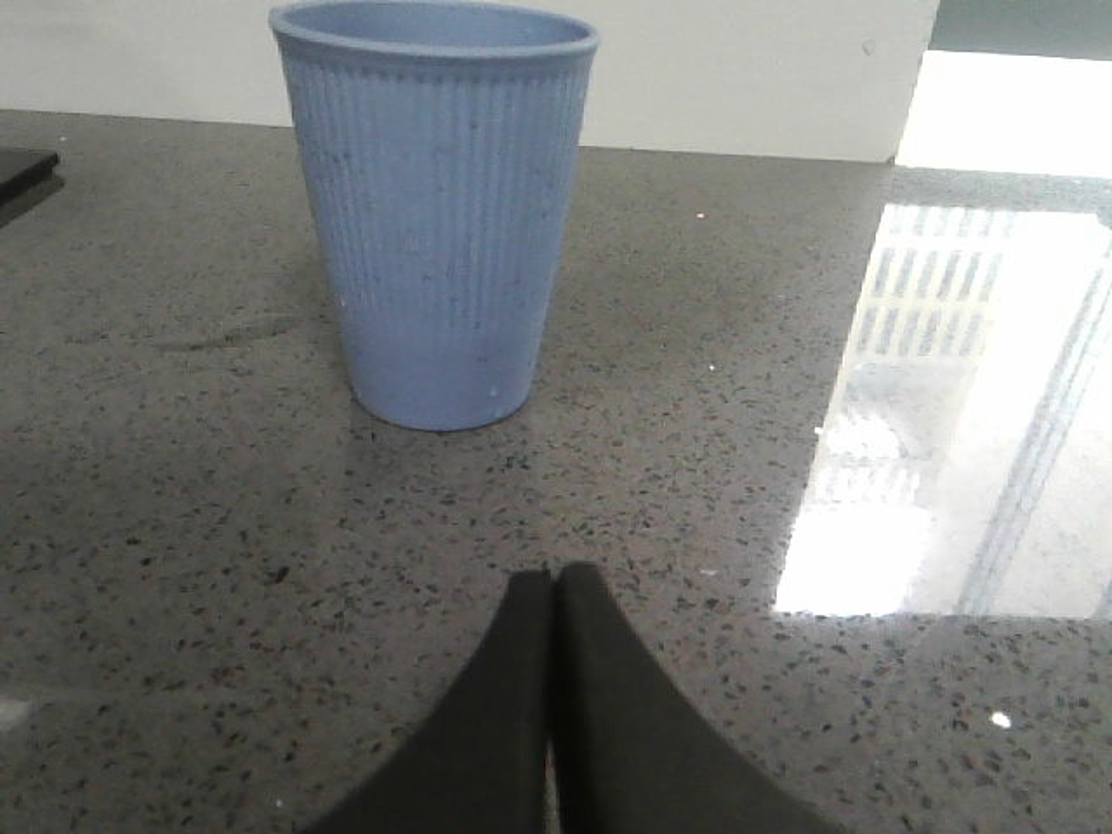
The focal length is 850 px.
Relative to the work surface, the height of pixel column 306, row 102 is 3.7 inches.
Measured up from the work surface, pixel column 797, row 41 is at 2.7 inches.
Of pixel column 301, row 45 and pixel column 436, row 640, pixel column 301, row 45 is higher.
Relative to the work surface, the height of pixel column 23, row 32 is 1.7 inches.
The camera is 5.6 inches above the work surface.
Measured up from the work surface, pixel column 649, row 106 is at 0.9 inches.
